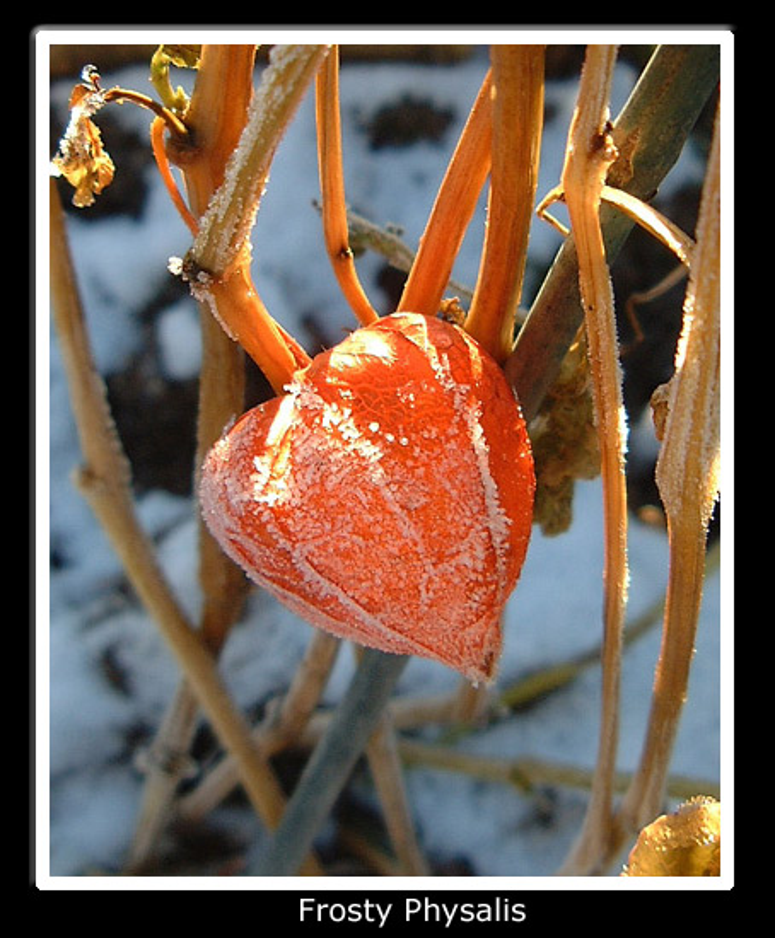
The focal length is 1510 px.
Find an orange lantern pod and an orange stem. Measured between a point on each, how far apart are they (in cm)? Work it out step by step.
Orange lantern pod: at (384, 493), depth ≈ 21.4 cm
Orange stem: at (202, 185), depth ≈ 22.6 cm
Difference in the image plane ≈ 5.4 cm
Depth difference = 22.6 - 21.4 = 1.2 cm
Total distance = √(difference in the image plane² + depth difference²) = √(5.4² + 1.2²) = 5.5 cm
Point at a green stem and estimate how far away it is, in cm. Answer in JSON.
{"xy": [332, 763], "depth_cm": 31.1}
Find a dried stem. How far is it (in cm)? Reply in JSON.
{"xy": [610, 428], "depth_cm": 23.1}
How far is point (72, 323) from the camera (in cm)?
31.4
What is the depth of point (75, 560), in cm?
44.1
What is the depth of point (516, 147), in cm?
22.1
